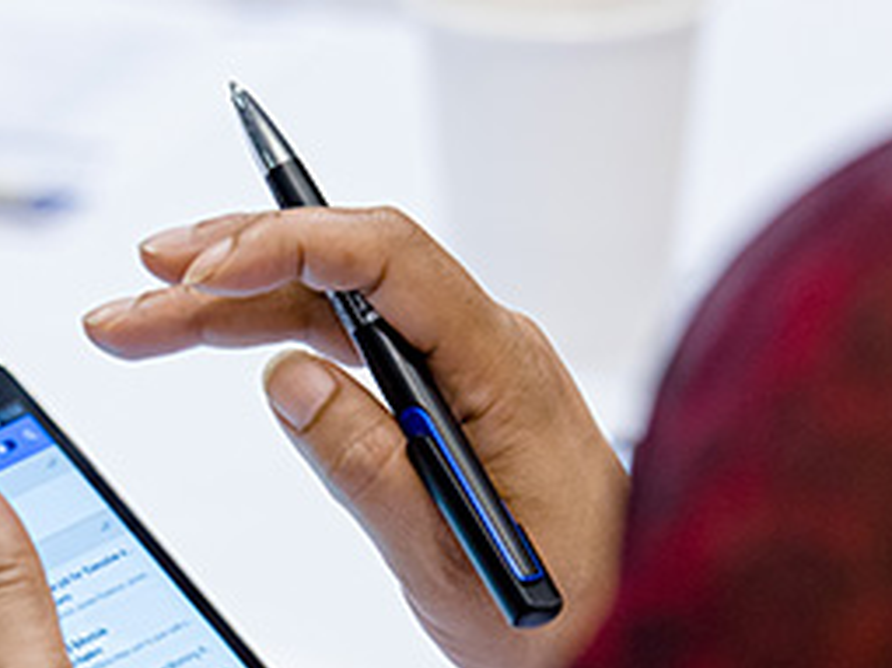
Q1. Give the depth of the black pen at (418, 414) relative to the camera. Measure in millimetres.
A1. 813 millimetres

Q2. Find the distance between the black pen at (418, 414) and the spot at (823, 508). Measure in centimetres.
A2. 27.0 centimetres

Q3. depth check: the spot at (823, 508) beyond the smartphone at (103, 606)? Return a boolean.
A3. False

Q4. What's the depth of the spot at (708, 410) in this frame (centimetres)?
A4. 56.2 centimetres

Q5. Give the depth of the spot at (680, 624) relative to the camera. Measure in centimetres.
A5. 55.6 centimetres

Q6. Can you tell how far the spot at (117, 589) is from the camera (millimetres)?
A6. 802 millimetres

